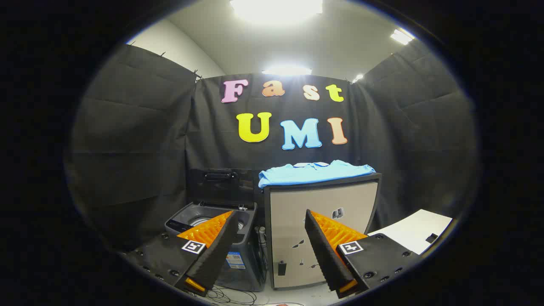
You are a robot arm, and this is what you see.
point x=220, y=160 distance from viewpoint	1134 mm
point x=333, y=144 distance from viewpoint	1176 mm
point x=271, y=70 distance from viewpoint	2397 mm
point x=365, y=78 distance from viewpoint	942 mm
point x=199, y=191 distance from viewpoint	632 mm
point x=353, y=112 distance from viewpoint	1163 mm
camera range to point x=315, y=127	1194 mm
point x=353, y=112 distance from point x=199, y=191	1480 mm
